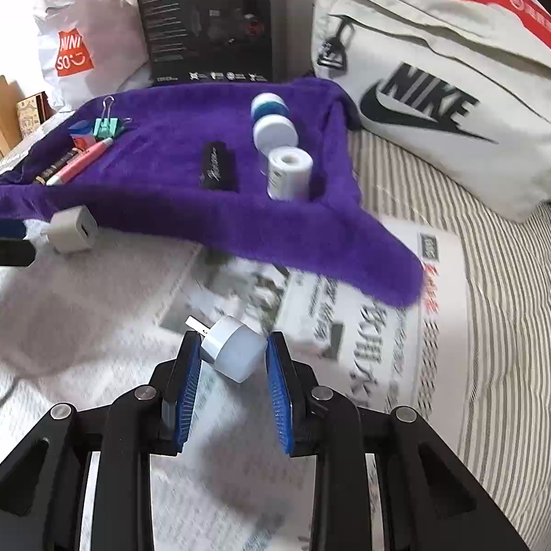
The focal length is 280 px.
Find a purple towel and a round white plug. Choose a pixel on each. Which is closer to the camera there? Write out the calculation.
Purple towel: at (181, 204), depth ≈ 16.0 cm
Round white plug: at (235, 353), depth ≈ 10.5 cm
Depths: 10.5 < 16.0
Closer to the camera: round white plug
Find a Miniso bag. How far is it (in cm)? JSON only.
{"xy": [74, 54], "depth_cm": 28.7}
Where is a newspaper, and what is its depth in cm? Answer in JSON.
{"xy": [342, 322], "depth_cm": 14.1}
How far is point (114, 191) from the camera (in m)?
0.168
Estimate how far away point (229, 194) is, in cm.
15.1
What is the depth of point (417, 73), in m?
0.168
